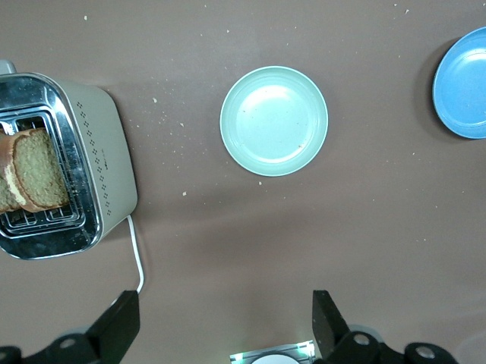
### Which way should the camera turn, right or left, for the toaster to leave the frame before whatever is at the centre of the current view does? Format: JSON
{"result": "right"}

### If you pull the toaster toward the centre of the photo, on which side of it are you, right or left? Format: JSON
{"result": "right"}

